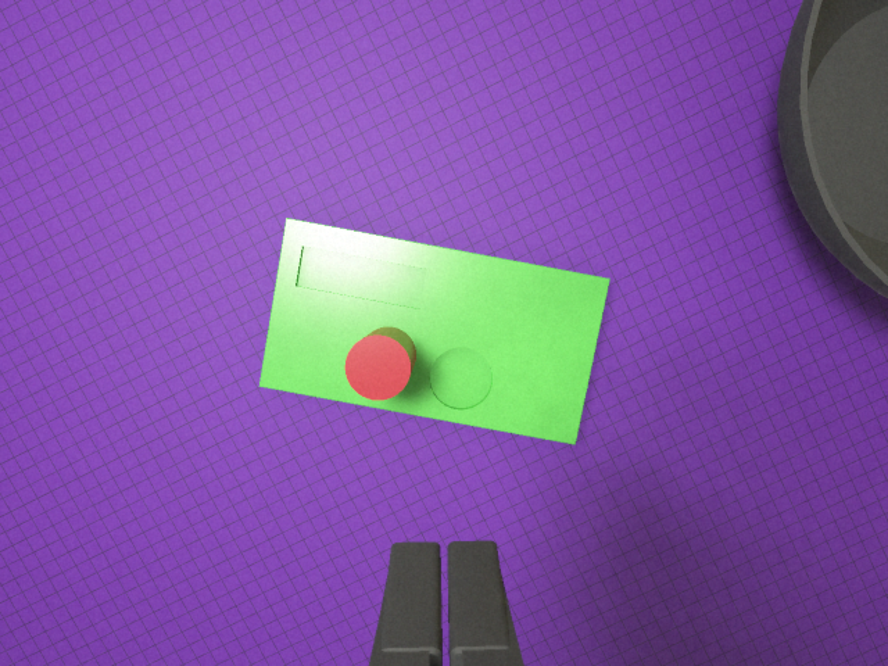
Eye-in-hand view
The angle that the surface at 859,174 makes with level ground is 0°.
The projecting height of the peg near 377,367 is 2.0 inches.
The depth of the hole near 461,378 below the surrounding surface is 0.2 inches.
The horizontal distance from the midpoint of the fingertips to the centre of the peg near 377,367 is 1.3 inches.
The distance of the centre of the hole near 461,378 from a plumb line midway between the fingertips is 0.3 inches.
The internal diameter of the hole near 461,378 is 1.4 inches.
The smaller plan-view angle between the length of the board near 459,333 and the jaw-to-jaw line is 12°.
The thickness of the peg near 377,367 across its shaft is 1.2 inches.
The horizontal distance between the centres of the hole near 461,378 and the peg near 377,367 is 1.7 inches.
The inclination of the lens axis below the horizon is 85°.
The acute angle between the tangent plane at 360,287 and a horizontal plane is 0°.
